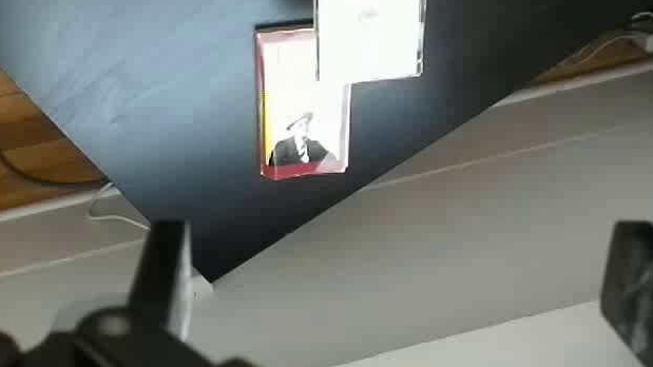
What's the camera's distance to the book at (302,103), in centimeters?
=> Somewhere near 88.1cm.
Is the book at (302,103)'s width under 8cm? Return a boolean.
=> false
